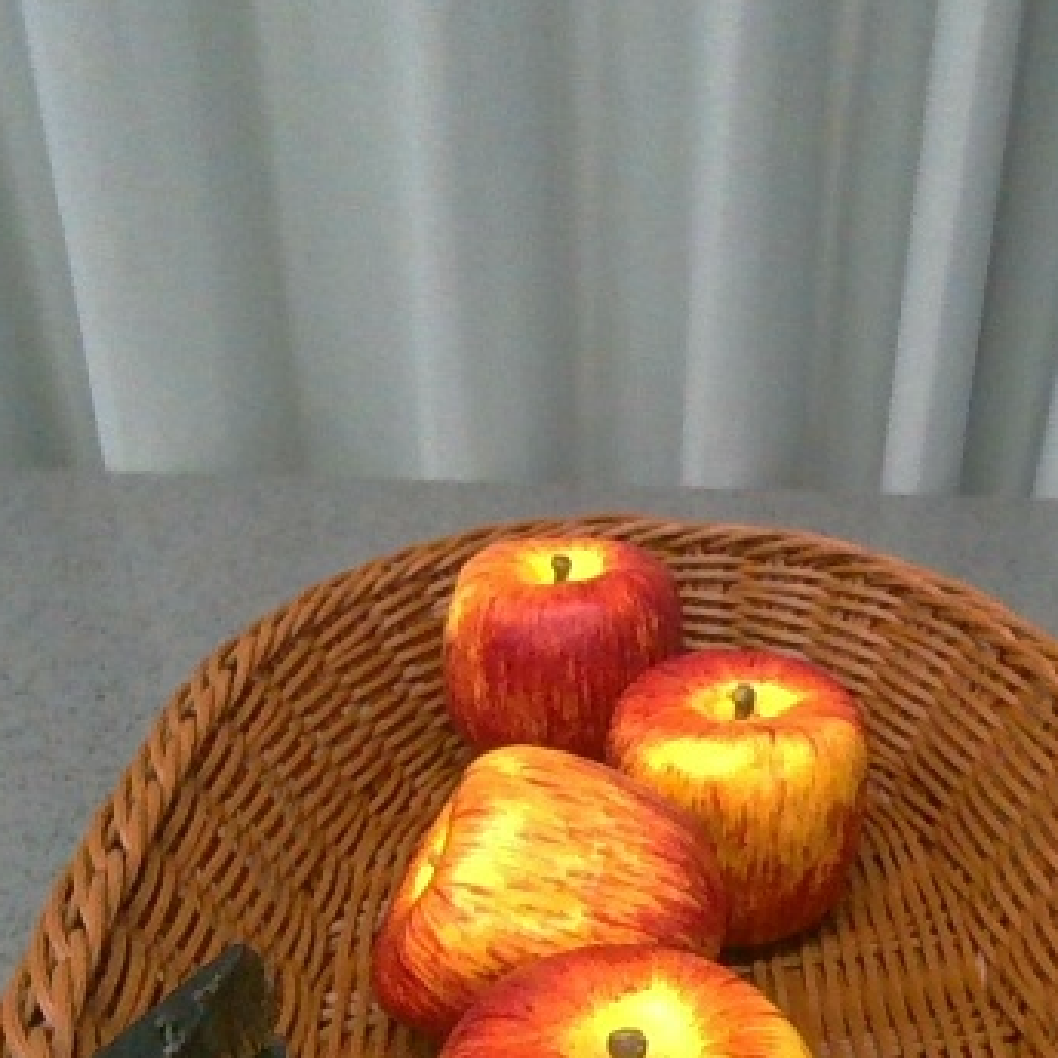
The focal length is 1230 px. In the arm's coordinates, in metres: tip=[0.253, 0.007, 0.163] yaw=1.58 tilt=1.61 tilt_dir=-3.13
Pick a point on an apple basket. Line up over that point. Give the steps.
Apple basket: at (1056, 1022)
Spot straight below the gripper: below the image
Gap right in the image ~ 0.086 m
Gap up in the image ~ 0.130 m
Image right, in the arm's axes = (cos(yaw), sin(yaw)) = (cos(1.58), sin(1.58)) = (-0.009, 1.000)
Image up, in the arm's axes = (-sin(yaw), cos(yaw)) = (-1.000, -0.009)
Move = gap right * image right + gap up * image up = 0.086 * (-0.009, 1.000) + 0.130 * (-1.000, -0.009) = (-0.131, 0.085) m
Goal = tip + move = (0.253, 0.007) + (-0.131, 0.085) = (0.122, 0.092) m
Length of the move = sqrt((-0.131)**2 + 0.085**2) = 0.156 m
Lined up already (within 0.02 m)? 0.156 >= 0.02, so no
